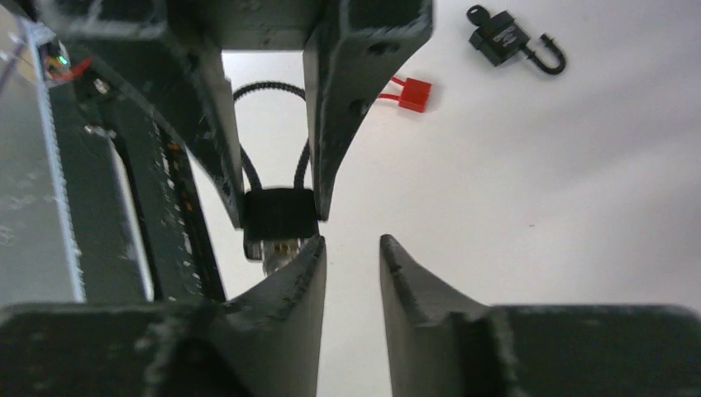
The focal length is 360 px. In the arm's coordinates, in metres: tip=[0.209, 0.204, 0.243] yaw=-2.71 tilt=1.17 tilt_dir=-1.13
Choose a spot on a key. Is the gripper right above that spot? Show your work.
Key: at (277, 253)
Spot straight below the gripper: (361, 279)
Offset right in the picture ≈ -0.032 m
Offset up in the picture ≈ -0.004 m
Picture right, in the arm's axes = (cos(yaw), sin(yaw)) = (cos(-2.71), sin(-2.71)) = (-0.908, -0.418)
Picture up, in the arm's axes = (-sin(yaw), cos(yaw)) = (0.418, -0.908)
Move = offset right · picture right + offset up · picture up = -0.032 · (-0.908, -0.418) + (-0.004) · (0.418, -0.908) = (0.027, 0.017) m
Target = tip + move = (0.209, 0.204) + (0.027, 0.017) = (0.236, 0.221) m
Distance to move = √(0.027² + 0.017²) = 0.032 m
Lined up (within 0.02 m)? 0.032 ≥ 0.02, so no
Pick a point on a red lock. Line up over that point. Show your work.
Red lock: at (413, 93)
Spot straight below the gripper: (361, 279)
Offset right in the picture ≈ 0.064 m
Offset up in the picture ≈ 0.209 m
Picture right, in the arm's axes = (cos(yaw), sin(yaw)) = (cos(-2.71), sin(-2.71)) = (-0.908, -0.418)
Picture up, in the arm's axes = (-sin(yaw), cos(yaw)) = (0.418, -0.908)
Move = offset right · picture right + offset up · picture up = 0.064 · (-0.908, -0.418) + 0.209 · (0.418, -0.908) = (0.029, -0.217) m
Target = tip + move = (0.209, 0.204) + (0.029, -0.217) = (0.238, -0.013) m
Distance to move = √(0.029² + (-0.217)²) = 0.219 m
Lined up before moving (within 0.02 m)? 0.219 ≥ 0.02, so no
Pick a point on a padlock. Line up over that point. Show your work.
Padlock: at (499, 38)
Spot straight below the gripper: (361, 279)
Offset right in the picture ≈ 0.169 m
Offset up in the picture ≈ 0.273 m
Picture right, in the arm's axes = (cos(yaw), sin(yaw)) = (cos(-2.71), sin(-2.71)) = (-0.908, -0.418)
Picture up, in the arm's axes = (-sin(yaw), cos(yaw)) = (0.418, -0.908)
Move = offset right · picture right + offset up · picture up = 0.169 · (-0.908, -0.418) + 0.273 · (0.418, -0.908) = (-0.039, -0.319) m
Target = tip + move = (0.209, 0.204) + (-0.039, -0.319) = (0.170, -0.115) m
Distance to move = √((-0.039)² + (-0.319)²) = 0.321 m
Lined up before moving (within 0.02 m)? 0.321 ≥ 0.02, so no
